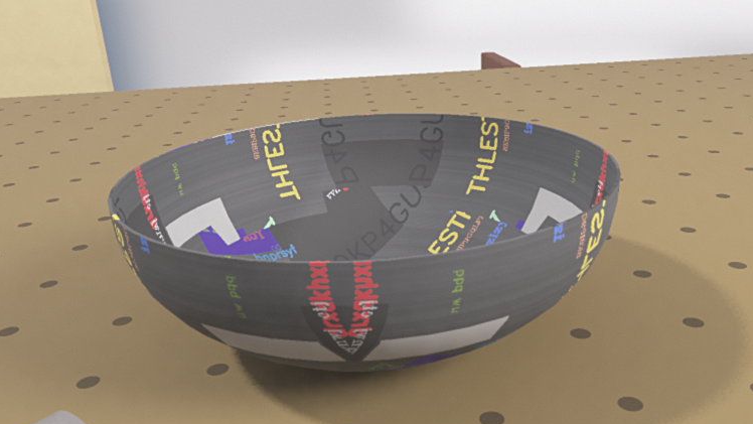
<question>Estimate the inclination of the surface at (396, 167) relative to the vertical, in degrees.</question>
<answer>28 deg</answer>
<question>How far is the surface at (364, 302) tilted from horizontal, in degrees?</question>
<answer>80 deg</answer>
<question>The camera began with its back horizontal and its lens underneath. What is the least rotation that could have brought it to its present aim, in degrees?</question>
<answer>70 deg</answer>
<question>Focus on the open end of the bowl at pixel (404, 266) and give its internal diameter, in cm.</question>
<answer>17.7cm</answer>
